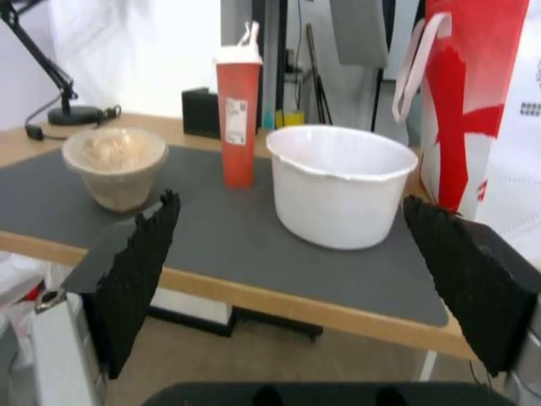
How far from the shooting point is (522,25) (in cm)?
31.9

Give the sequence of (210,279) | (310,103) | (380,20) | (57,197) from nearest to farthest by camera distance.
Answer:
(210,279)
(57,197)
(380,20)
(310,103)

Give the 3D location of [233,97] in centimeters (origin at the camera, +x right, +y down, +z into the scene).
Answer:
(-6.7, -13.8, 47.5)

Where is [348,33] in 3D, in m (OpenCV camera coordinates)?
(0.546, -0.903, 1.928)

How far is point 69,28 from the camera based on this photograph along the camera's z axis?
40.24 inches

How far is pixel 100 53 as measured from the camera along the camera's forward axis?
40.24 inches

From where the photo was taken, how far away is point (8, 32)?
96.5cm

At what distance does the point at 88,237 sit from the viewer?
1.250 feet

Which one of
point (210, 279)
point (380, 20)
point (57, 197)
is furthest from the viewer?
point (380, 20)

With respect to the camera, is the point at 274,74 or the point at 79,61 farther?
the point at 274,74

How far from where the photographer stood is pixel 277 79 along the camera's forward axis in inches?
60.12

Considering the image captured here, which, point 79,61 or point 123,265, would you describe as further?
point 79,61

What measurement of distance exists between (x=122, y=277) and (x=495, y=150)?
1.418 ft

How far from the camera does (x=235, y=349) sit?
1.239 m

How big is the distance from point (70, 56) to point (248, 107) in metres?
0.985

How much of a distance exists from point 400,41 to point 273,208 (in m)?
2.761

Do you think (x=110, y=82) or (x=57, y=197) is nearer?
(x=57, y=197)

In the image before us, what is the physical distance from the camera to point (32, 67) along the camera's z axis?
103.2cm

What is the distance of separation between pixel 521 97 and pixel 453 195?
0.394 ft

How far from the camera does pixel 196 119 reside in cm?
81.4

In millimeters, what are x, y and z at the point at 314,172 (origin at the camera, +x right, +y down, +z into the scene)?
(53, -29, 341)

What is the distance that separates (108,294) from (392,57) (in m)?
3.090

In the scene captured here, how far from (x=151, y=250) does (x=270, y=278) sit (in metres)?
0.252
